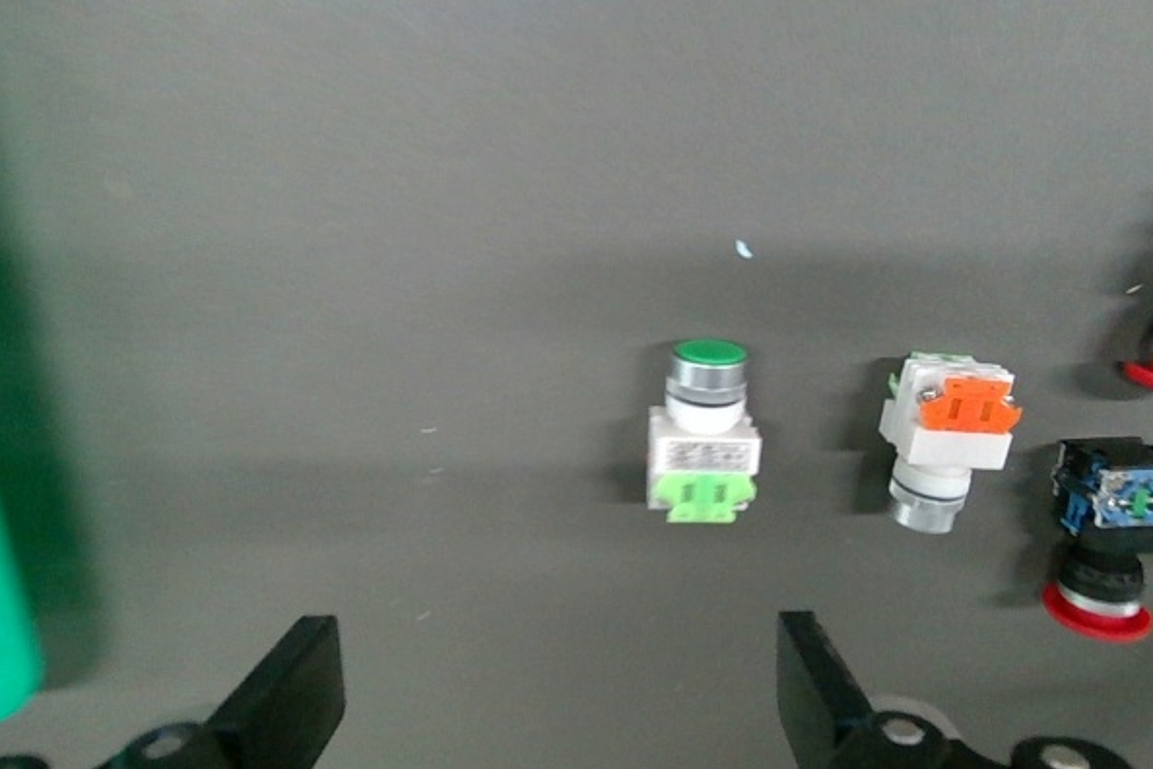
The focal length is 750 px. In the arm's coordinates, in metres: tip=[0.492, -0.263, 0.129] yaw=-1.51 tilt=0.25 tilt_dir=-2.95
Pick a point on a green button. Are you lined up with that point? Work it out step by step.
Green button: pixel (717, 352)
Spot straight below the gripper: (570, 427)
Error right in the picture ≈ 0.053 m
Error up in the picture ≈ 0.034 m
Picture right, in the arm's axes = (cos(yaw), sin(yaw)) = (cos(-1.51), sin(-1.51)) = (0.061, -0.998)
Picture up, in the arm's axes = (-sin(yaw), cos(yaw)) = (0.998, 0.061)
Move = error right × picture right + error up × picture up = 0.053 × (0.061, -0.998) + 0.034 × (0.998, 0.061) = (0.037, -0.051) m
Goal = tip + move = (0.492, -0.263) + (0.037, -0.051) = (0.529, -0.314) m
Length of the move = √(0.037² + (-0.051)²) = 0.063 m
Lined up (within 0.02 m)? 0.063 ≥ 0.02, so no
